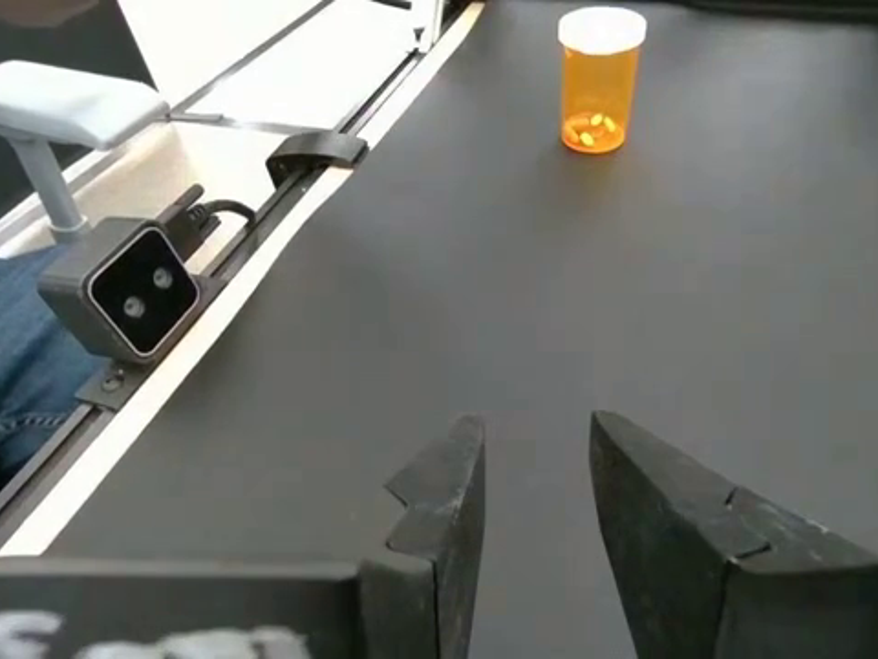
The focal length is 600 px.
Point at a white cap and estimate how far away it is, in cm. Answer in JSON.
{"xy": [600, 30], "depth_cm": 31.0}
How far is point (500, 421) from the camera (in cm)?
22.7
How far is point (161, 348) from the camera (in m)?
0.252
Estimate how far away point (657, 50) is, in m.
0.430
